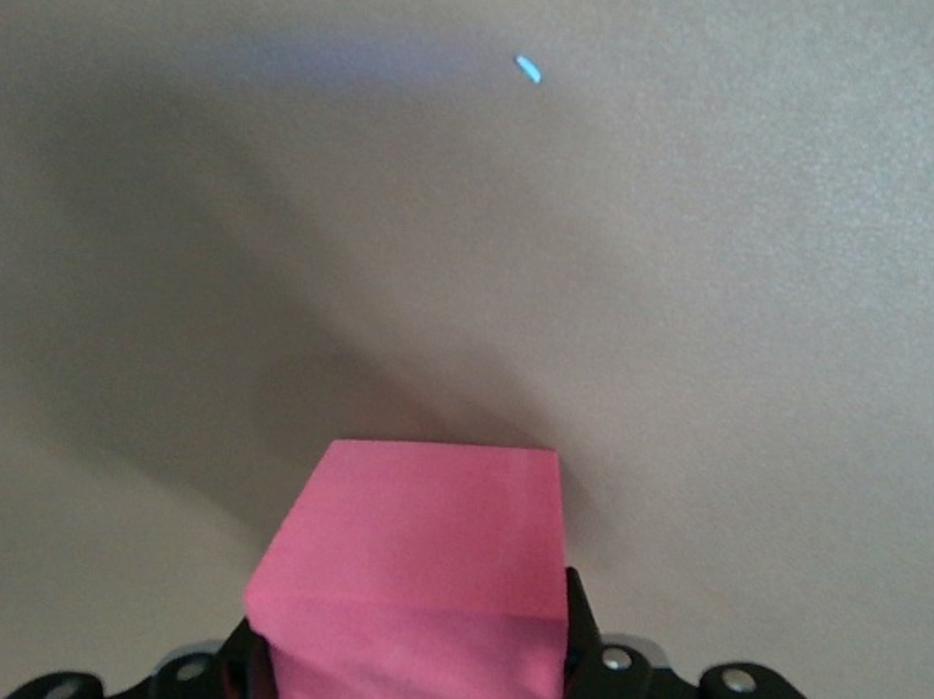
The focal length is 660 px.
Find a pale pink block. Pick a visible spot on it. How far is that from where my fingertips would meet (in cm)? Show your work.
Where the fingertips would meet: pixel (427, 595), depth ≈ 16.4 cm
Pale pink block: pixel (407, 591), depth ≈ 11.4 cm
Ahead = object depth - fingertip depth = 11.4 - 16.4 = -5.0 cm
Right of the fingertips ≈ 0.0 cm
Down from the fingertips ≈ -1.9 cm
Straight-line distance = √(ahead² + right² + down²) = √((-5.0)² + 0.0² + (-1.9)²) = 5.3 cm
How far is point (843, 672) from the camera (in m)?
0.176
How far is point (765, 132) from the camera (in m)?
0.131
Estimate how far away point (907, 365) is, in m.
0.144
